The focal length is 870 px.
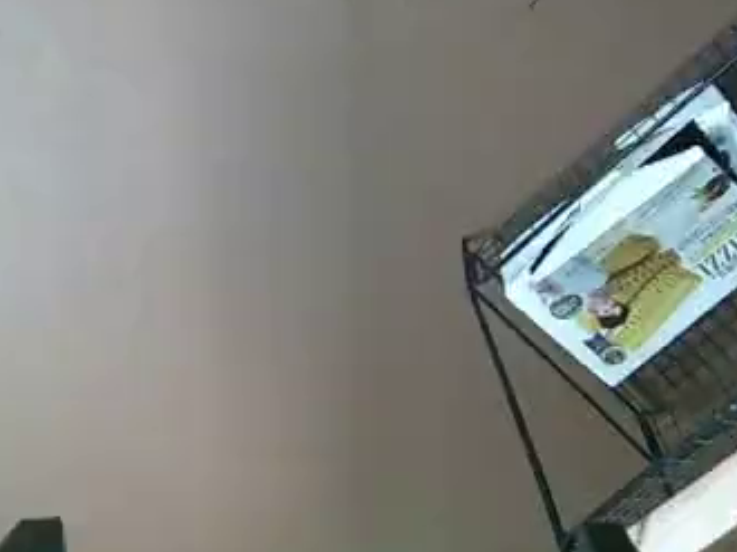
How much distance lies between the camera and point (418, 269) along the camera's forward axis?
0.552 m

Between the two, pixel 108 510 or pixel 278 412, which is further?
pixel 108 510

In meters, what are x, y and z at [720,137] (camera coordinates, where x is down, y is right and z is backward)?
(-0.073, 0.186, -0.450)

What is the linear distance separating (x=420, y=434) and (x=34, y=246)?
288 mm

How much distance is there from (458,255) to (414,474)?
0.173 meters

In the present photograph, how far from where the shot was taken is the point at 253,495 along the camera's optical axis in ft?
2.101

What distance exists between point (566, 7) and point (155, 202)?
0.275 m

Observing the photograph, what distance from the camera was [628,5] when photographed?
1.549 ft

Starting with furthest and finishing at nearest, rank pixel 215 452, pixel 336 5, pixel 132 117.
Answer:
pixel 215 452 → pixel 132 117 → pixel 336 5

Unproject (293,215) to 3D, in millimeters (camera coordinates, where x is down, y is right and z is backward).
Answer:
(-38, -47, -542)

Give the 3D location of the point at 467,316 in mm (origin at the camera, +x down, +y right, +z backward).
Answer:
(26, 65, -564)

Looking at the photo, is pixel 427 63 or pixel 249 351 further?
pixel 249 351

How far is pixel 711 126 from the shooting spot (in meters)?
0.450

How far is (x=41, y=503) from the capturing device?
65.9 centimetres

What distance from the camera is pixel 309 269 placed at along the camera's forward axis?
0.558 meters

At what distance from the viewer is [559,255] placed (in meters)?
0.472

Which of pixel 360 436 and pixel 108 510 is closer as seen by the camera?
pixel 360 436

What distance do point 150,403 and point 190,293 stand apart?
94 mm

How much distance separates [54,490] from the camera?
0.652 meters

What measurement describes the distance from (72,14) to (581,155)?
0.311 metres

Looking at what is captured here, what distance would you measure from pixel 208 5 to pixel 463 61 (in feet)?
0.492

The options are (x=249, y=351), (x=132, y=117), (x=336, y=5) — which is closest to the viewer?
(x=336, y=5)

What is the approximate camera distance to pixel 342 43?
1.618 ft
